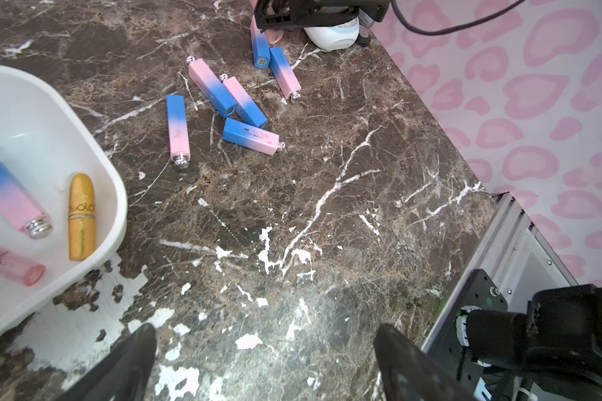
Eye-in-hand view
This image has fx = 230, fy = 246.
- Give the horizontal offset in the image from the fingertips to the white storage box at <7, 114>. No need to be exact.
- 0.22 meters to the left
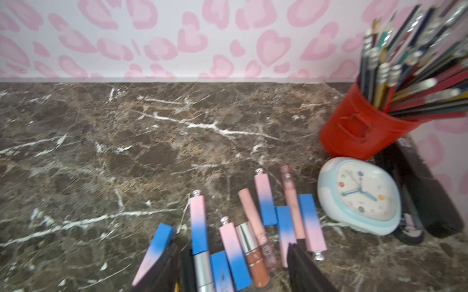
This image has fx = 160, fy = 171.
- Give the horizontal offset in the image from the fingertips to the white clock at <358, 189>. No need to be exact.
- 0.18 meters to the right
